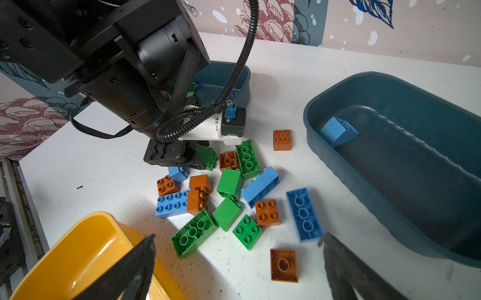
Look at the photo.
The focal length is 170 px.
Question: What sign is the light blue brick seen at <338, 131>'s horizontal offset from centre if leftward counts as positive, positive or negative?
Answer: Negative

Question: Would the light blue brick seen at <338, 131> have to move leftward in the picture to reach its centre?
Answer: Yes

